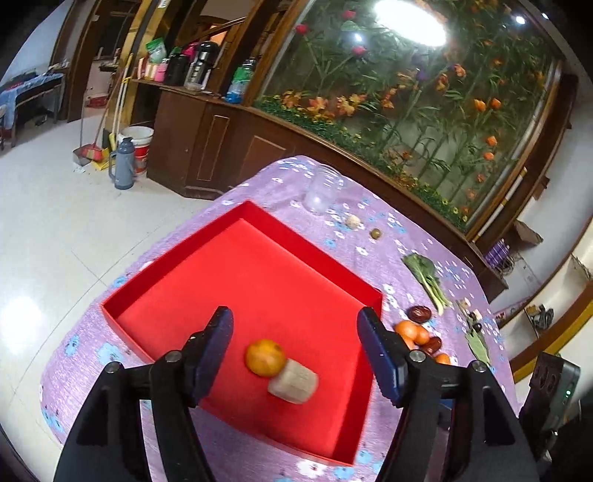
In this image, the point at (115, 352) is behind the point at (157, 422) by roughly 0.09 m.
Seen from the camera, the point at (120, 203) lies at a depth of 1.16 m.
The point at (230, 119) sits 1.23 m from the camera.
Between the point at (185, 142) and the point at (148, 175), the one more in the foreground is the point at (185, 142).
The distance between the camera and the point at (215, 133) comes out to 1.25 m.
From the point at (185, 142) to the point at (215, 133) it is 0.21 m.
